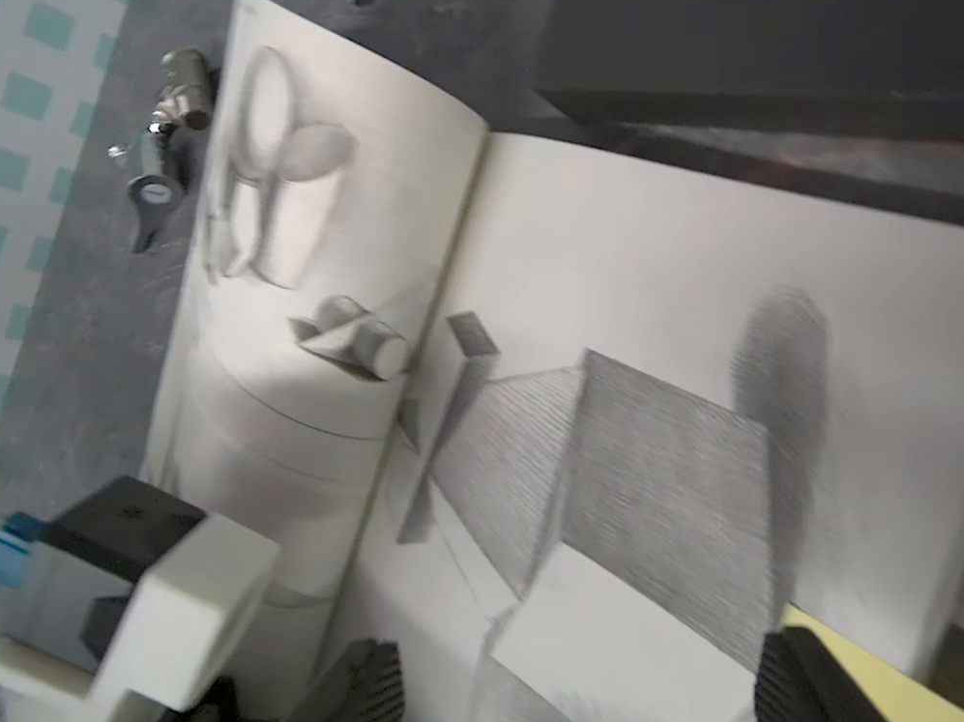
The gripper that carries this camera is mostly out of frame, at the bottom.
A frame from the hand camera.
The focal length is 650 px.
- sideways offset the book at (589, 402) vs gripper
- 2 mm right
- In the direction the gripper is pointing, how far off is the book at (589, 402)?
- 101 mm
